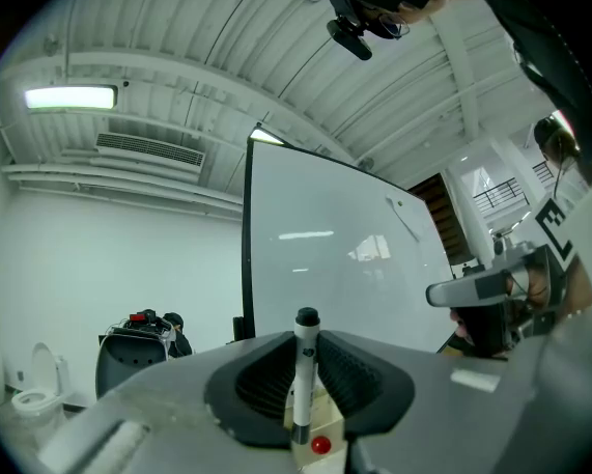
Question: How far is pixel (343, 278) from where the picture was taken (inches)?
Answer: Approximately 15.8 inches.

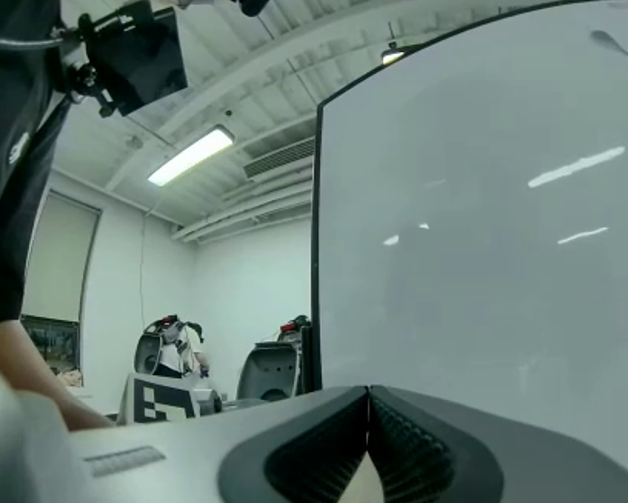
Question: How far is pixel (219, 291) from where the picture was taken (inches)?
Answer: Approximately 135.8 inches.

